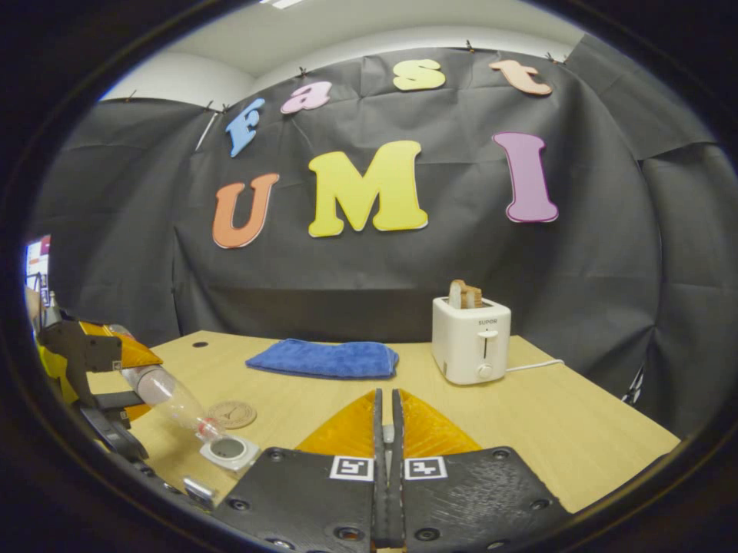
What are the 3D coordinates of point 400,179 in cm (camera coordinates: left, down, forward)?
(-8.7, -32.4, 68.8)

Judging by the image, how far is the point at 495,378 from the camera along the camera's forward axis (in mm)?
406

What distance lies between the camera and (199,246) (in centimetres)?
94.5

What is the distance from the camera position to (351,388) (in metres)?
0.462

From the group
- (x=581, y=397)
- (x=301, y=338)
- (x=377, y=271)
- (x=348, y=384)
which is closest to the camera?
(x=581, y=397)

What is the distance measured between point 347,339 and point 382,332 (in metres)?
0.121

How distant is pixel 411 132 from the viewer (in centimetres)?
68.1

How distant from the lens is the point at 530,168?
0.545 m

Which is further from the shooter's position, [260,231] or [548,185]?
[260,231]

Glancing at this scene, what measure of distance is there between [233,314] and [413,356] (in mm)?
738

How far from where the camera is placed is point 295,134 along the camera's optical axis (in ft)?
2.785

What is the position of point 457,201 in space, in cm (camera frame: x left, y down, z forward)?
(-23.2, -23.4, 62.9)

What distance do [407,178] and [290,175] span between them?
443mm

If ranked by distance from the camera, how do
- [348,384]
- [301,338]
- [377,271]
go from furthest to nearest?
[301,338] → [377,271] → [348,384]

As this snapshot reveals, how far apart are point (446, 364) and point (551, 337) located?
1.263ft

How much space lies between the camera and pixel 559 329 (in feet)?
1.827

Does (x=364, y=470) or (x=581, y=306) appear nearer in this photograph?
(x=364, y=470)

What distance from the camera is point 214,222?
3.112ft

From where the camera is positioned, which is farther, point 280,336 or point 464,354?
point 280,336

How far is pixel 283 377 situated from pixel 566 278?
0.788m

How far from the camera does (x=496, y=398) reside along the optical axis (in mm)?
353

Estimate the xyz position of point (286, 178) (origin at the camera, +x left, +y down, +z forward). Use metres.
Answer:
(0.309, -0.420, 0.851)

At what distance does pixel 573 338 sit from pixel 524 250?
1.091 feet
